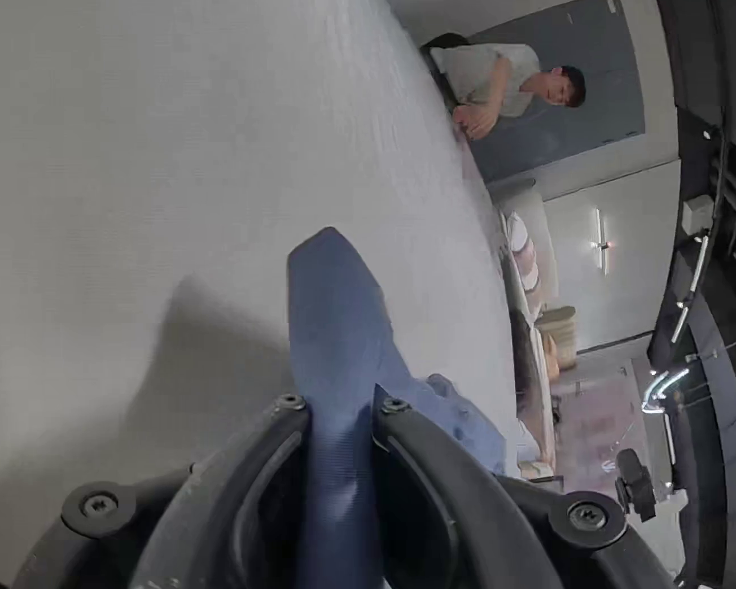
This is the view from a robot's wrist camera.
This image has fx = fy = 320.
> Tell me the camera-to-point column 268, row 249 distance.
0.22 m.
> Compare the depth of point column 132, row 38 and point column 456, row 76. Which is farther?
Point column 456, row 76.
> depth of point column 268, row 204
0.22 m.
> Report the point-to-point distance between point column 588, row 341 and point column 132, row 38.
6.24 m.
